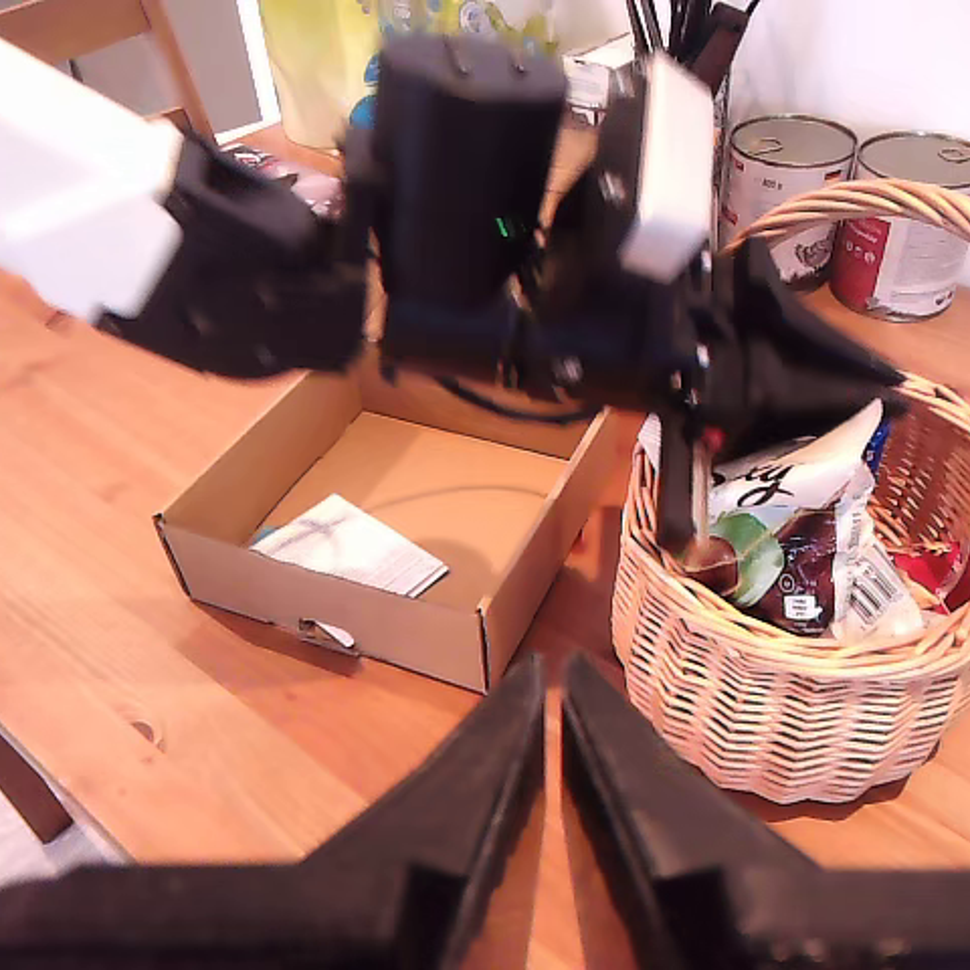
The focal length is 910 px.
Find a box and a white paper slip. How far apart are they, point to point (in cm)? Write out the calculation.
Box: at (486, 490), depth ≈ 60.3 cm
White paper slip: at (336, 540), depth ≈ 56.7 cm
Gap in the image plane ≈ 9.6 cm
Depth gap = 60.3 - 56.7 = 3.6 cm
Total distance = sqrt(gap in the image plane^2 + depth gap^2) = sqrt(9.6^2 + 3.6^2) = 10.3 cm
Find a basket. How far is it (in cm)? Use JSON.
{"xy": [787, 718], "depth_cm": 38.1}
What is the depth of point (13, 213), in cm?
27.5
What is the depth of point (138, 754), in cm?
46.4
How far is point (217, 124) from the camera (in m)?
1.25
